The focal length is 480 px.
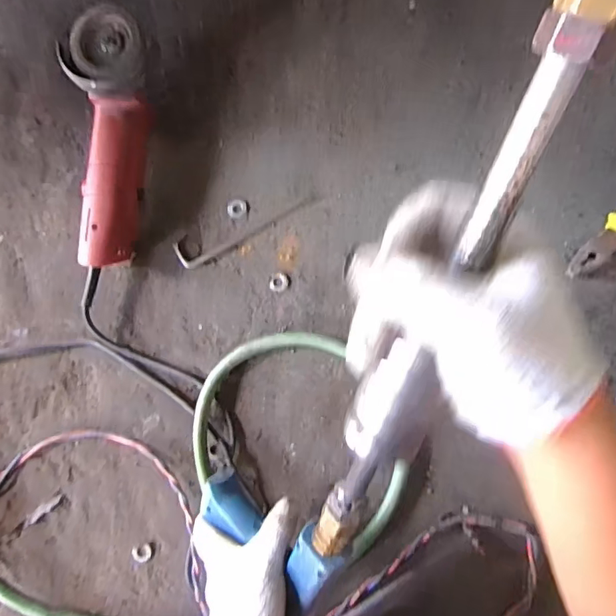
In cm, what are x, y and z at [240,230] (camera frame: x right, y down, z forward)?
(-8.3, -9.5, 59.4)

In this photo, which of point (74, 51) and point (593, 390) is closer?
point (593, 390)

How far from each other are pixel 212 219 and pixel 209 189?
0.038m

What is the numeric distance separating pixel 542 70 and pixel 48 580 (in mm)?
703

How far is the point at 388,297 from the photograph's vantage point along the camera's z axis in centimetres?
21.7

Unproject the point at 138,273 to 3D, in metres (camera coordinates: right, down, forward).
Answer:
(-0.209, -0.043, 0.597)

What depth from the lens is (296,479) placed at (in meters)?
0.563

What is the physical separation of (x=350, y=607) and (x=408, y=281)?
0.477 meters

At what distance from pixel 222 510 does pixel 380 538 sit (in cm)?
19.8

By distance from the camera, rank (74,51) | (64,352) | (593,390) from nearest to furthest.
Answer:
1. (593,390)
2. (74,51)
3. (64,352)

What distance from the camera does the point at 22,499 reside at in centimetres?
59.2

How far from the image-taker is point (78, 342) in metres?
0.596

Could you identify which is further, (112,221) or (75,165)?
(75,165)

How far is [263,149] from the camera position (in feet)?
1.970

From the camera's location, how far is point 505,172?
19.1cm

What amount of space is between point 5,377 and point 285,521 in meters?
0.411

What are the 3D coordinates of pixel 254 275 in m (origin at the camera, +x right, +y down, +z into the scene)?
(-0.065, -0.040, 0.586)

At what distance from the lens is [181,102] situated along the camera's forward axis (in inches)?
24.02

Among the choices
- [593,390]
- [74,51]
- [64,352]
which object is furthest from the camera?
[64,352]

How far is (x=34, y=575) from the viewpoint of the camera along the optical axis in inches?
23.10

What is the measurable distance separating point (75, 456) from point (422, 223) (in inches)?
21.13

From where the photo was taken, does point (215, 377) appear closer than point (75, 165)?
Yes

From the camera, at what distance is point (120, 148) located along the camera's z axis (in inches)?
21.59
